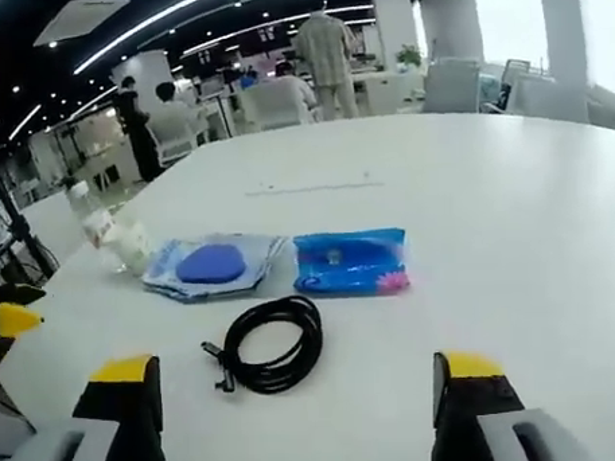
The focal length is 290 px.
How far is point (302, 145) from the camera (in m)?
0.819
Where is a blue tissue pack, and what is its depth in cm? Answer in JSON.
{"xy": [338, 262], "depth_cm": 32.8}
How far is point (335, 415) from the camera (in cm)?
19.6
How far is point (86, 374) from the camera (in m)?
0.263
